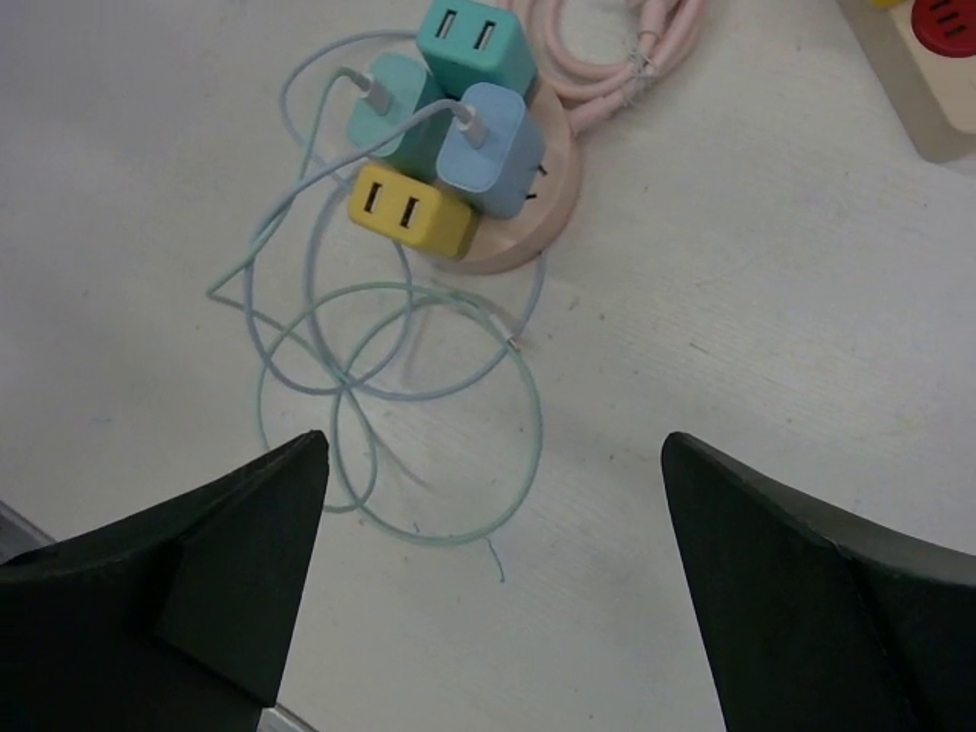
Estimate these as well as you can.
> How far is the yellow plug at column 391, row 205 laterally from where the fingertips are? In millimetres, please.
43 mm left
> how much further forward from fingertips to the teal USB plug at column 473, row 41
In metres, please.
0.167 m
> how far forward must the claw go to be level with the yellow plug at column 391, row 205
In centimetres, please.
12.5 cm
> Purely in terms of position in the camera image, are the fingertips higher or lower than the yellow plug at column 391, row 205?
lower
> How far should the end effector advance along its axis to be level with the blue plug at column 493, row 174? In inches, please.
5.1 in
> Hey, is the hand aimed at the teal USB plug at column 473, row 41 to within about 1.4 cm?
no
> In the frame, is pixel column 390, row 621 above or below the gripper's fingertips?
below
